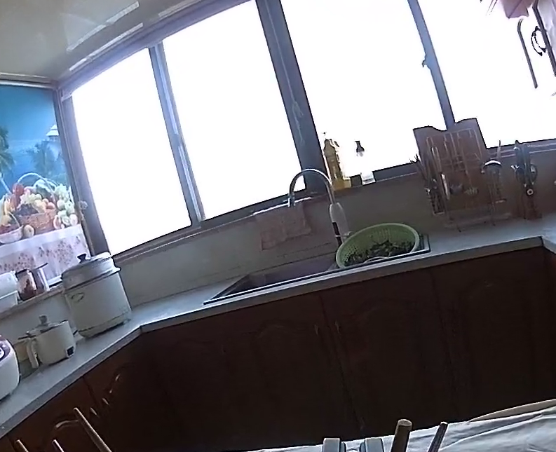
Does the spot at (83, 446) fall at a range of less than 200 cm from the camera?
Yes.

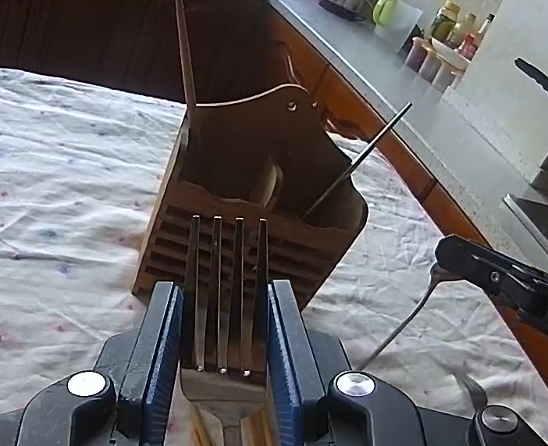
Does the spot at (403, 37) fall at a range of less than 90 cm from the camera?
No.

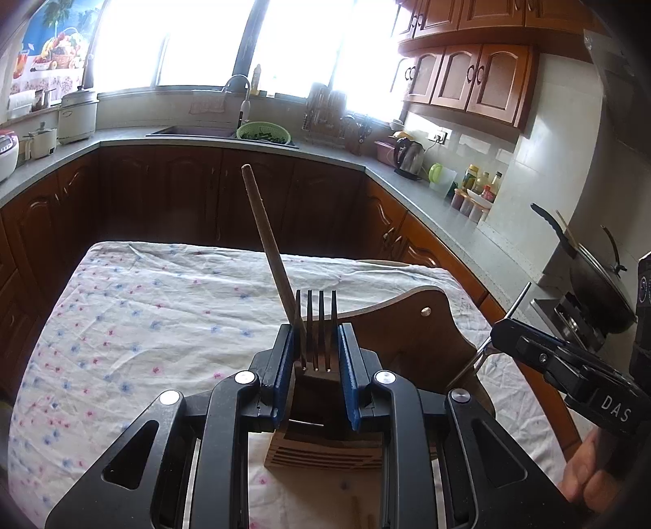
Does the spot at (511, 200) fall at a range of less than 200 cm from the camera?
Yes.

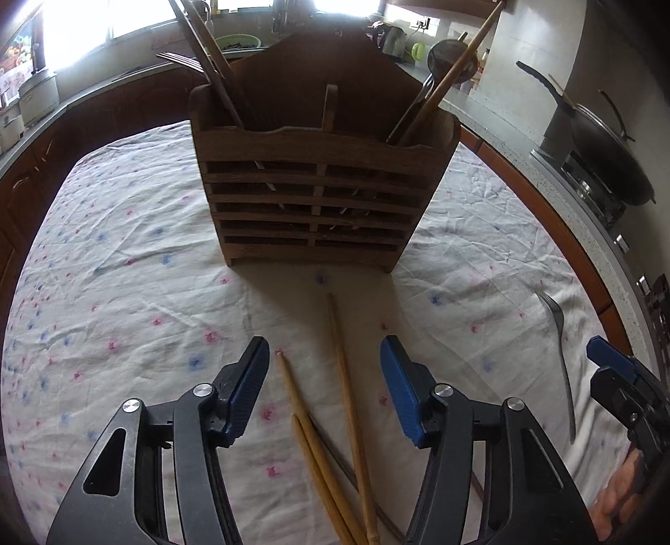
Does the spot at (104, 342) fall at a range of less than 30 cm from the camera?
Yes.

